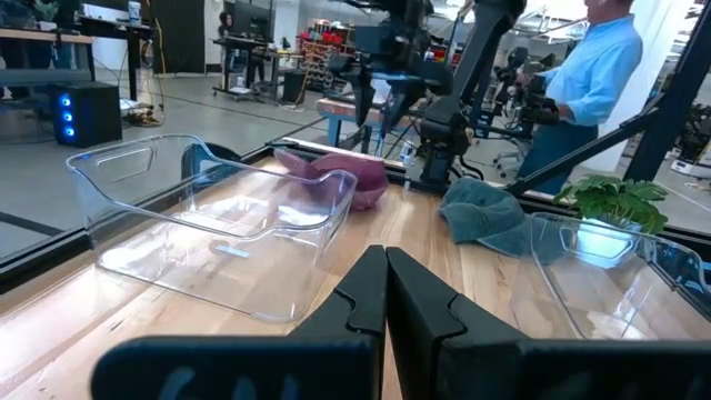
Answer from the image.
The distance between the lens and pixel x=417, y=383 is 0.073 meters.
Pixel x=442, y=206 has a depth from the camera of 0.650 meters.
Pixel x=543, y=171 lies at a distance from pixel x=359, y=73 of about 0.478 meters.
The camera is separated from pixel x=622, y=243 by 0.554 meters.
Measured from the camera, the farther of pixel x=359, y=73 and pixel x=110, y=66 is pixel x=110, y=66.
